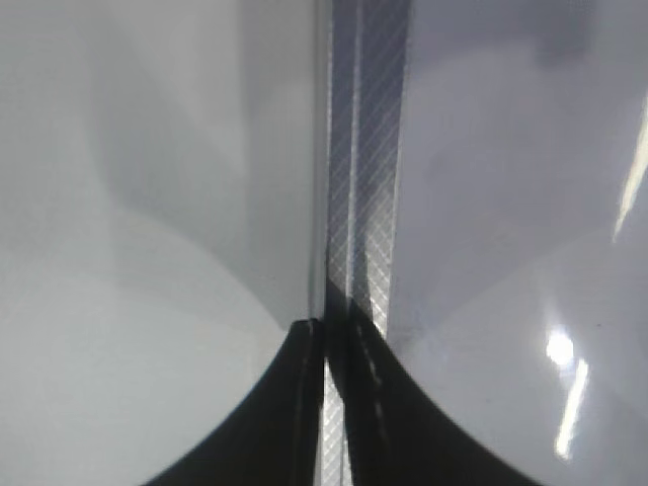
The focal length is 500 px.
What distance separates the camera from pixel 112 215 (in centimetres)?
10.7

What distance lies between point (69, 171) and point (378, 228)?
6.5 centimetres

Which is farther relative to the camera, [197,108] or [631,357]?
[631,357]

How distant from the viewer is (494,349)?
127 mm

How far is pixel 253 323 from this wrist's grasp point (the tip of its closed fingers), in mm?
21

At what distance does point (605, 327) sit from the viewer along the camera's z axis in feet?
0.423

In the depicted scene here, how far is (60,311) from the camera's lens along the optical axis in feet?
0.373

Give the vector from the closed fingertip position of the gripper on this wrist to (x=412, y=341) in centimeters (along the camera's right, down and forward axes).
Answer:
(1.9, -0.3, 0.2)

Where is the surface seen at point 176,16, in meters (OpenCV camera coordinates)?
(-0.028, -0.039, 0.094)

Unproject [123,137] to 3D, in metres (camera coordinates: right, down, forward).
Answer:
(-0.041, -0.018, 0.101)

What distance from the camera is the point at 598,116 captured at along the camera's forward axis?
10.7 centimetres

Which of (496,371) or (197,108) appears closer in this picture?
(197,108)

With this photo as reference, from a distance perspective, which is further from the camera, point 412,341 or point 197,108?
point 412,341

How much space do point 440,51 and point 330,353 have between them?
7.0cm

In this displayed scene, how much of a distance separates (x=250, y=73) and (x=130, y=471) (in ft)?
0.359

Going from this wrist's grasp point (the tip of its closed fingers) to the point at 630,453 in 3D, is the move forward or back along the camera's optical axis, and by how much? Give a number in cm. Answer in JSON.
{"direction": "forward", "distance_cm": 3.1}

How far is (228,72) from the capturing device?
0.327 ft

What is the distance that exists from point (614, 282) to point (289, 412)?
0.297ft

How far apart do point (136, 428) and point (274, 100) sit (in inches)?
3.60

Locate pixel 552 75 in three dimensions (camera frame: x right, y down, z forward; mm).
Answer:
(46, -31, 102)

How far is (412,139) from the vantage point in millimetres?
102

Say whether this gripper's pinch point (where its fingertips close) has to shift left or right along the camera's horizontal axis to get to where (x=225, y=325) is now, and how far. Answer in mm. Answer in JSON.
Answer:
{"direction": "left", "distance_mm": 27}

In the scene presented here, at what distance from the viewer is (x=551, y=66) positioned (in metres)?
0.101

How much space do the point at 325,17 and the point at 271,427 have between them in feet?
0.240

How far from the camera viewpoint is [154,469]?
137 millimetres
